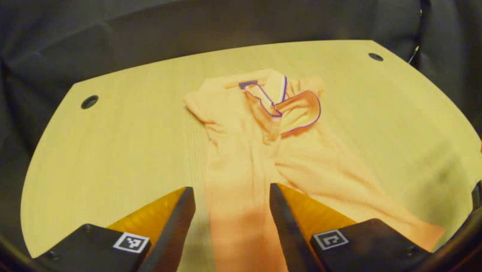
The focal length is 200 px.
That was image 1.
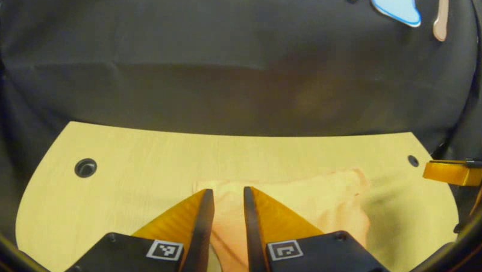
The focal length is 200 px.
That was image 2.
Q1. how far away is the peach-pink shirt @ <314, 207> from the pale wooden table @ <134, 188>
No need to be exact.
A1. 37 cm

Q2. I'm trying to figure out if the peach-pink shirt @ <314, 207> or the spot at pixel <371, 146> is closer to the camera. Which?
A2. the peach-pink shirt @ <314, 207>

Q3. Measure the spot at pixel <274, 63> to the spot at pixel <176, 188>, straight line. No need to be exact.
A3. 36 cm

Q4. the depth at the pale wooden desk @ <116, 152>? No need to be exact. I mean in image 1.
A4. 30 cm

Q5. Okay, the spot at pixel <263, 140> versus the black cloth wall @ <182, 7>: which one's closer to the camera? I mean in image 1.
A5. the spot at pixel <263, 140>

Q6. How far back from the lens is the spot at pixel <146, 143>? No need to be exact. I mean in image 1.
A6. 31 cm

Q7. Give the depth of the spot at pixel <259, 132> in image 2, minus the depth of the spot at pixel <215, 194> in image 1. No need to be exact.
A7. 28 cm

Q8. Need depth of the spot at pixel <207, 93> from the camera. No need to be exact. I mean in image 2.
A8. 42 cm

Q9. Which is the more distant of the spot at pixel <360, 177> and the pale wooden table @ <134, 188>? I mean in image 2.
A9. the spot at pixel <360, 177>

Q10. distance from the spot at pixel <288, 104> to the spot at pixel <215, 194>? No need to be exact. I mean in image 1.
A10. 20 cm

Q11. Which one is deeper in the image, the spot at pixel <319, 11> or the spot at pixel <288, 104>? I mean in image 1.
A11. the spot at pixel <319, 11>

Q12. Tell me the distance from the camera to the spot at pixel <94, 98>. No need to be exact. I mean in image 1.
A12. 42 cm

